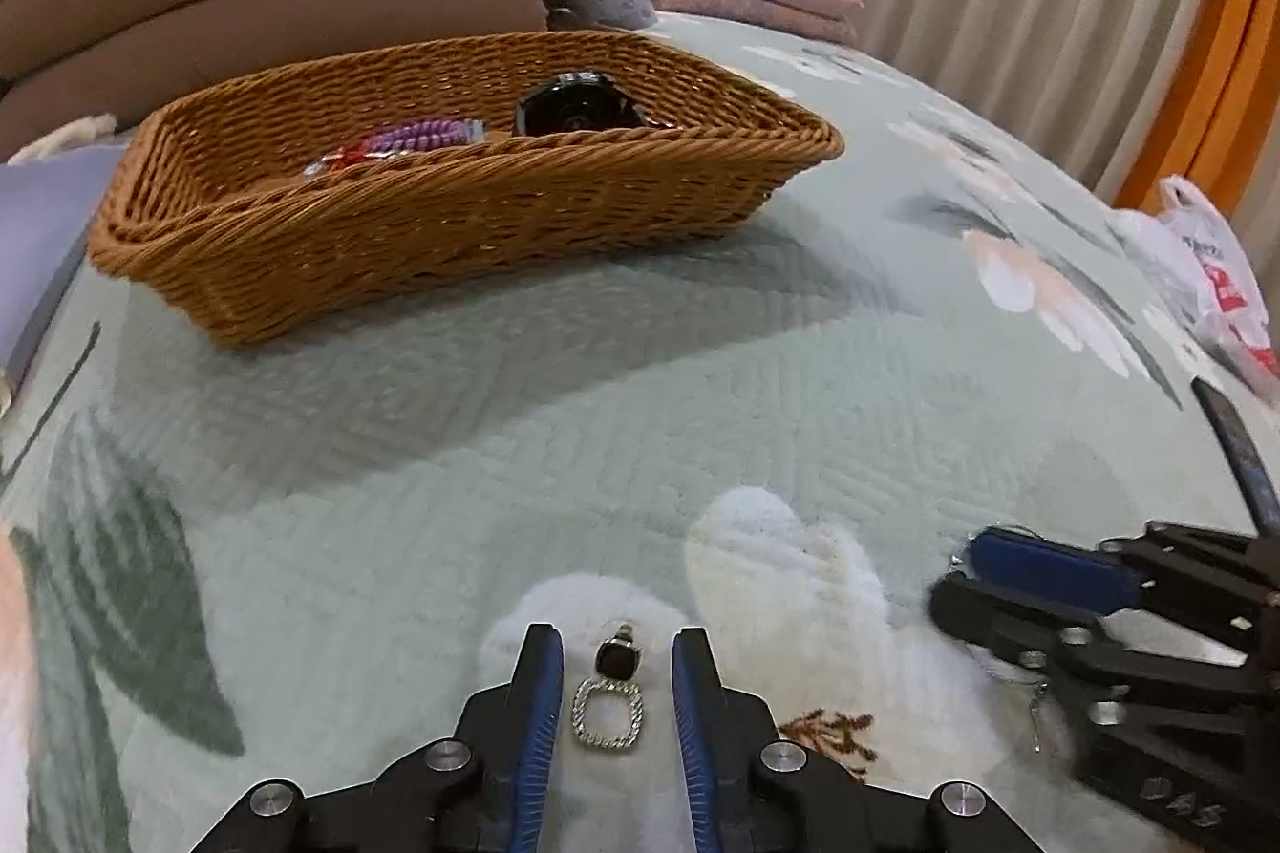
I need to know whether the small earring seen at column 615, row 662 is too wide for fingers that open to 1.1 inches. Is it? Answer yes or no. no
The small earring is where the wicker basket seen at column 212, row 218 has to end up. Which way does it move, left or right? right
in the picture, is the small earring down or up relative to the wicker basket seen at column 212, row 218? down
